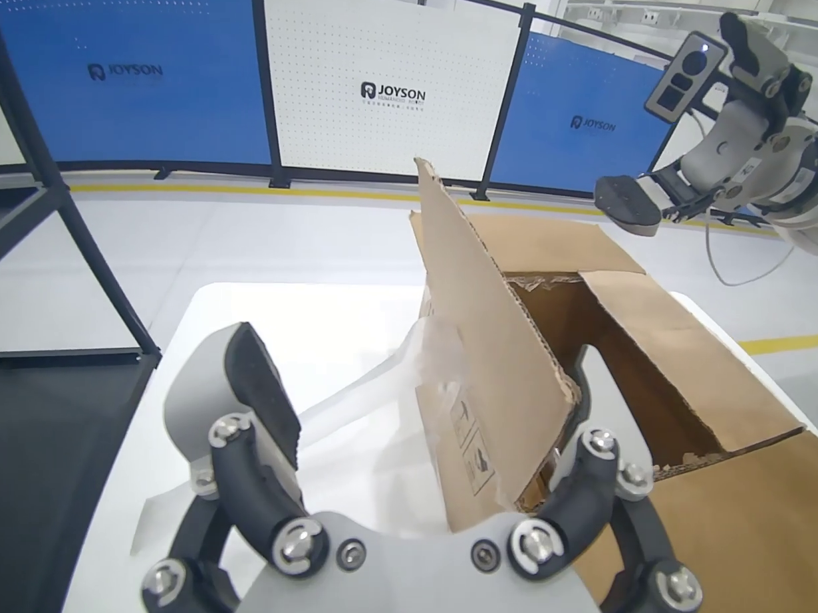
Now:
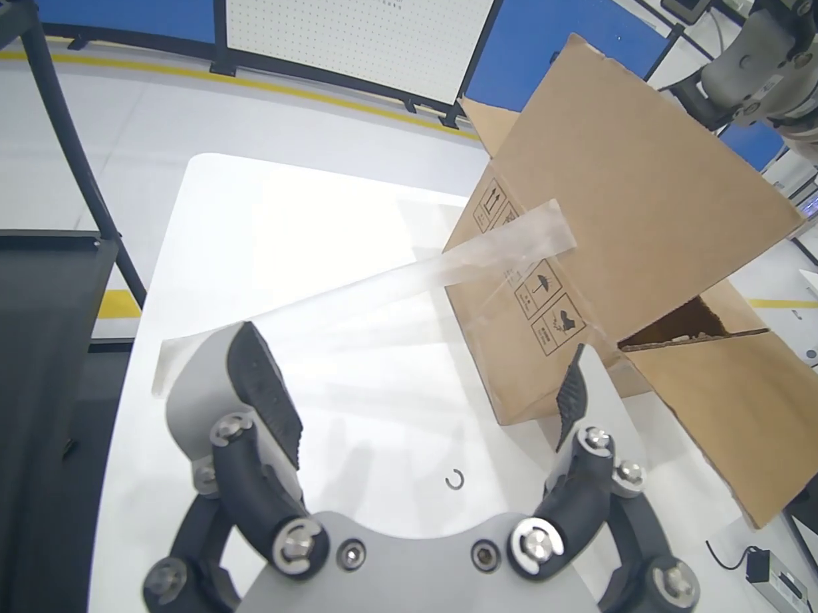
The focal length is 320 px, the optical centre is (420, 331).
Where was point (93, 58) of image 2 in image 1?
[174, 186]
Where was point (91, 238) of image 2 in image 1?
[134, 354]
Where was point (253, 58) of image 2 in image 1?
[304, 171]
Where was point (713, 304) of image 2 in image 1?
[705, 410]
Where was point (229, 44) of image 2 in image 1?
[283, 163]
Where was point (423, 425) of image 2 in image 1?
hidden
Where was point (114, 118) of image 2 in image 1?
[189, 234]
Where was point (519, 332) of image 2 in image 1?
[457, 458]
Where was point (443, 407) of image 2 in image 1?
hidden
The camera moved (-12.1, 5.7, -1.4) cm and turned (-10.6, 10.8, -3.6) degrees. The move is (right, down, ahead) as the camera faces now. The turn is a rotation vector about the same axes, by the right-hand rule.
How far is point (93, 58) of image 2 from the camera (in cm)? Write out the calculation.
In image 1: (174, 186)
Lens distortion: too large to triangulate
Depth ≈ 141.4 cm
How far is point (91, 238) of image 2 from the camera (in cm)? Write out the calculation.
In image 1: (134, 354)
Lens distortion: too large to triangulate
Depth ≈ 49.9 cm
